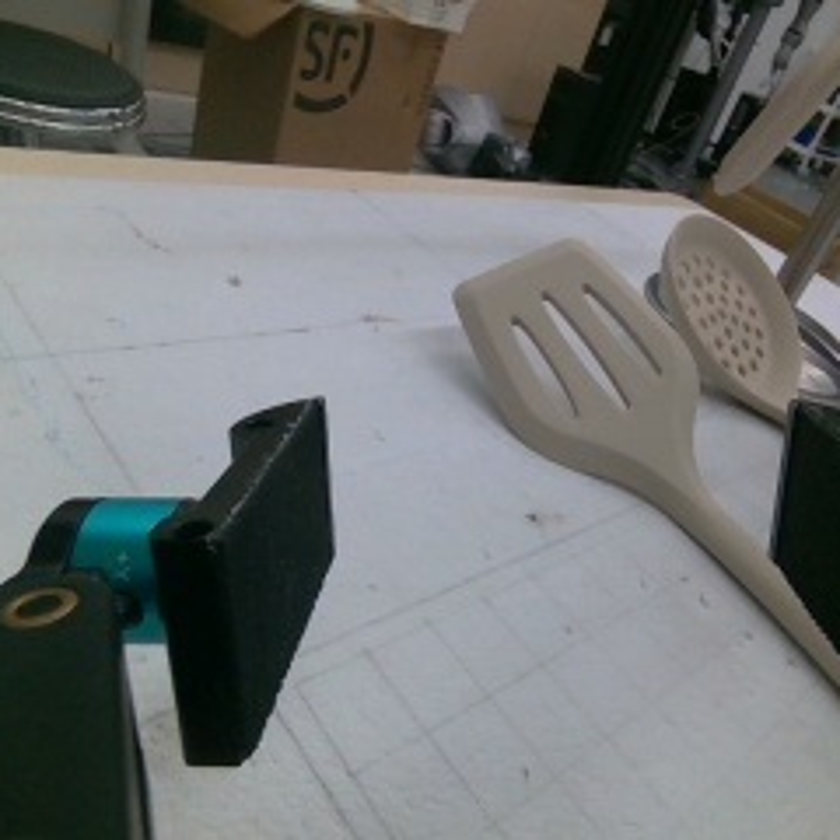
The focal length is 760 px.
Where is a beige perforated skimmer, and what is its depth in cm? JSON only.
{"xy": [729, 316], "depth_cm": 39.1}
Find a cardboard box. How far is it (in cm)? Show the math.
Pixel: (337, 82)
Endpoints: (200, 80), (427, 97)
Size in the image = √((427 − 200)² + (97 − 80)²) = 228 px
Real size ≈ 54.4 cm
Distance from the camera = focal length × real size ÷ size in the image = 760 × 54.4 ÷ 228 = 181.3 cm
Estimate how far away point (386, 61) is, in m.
1.774
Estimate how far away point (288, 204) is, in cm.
38.4
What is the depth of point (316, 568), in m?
0.096
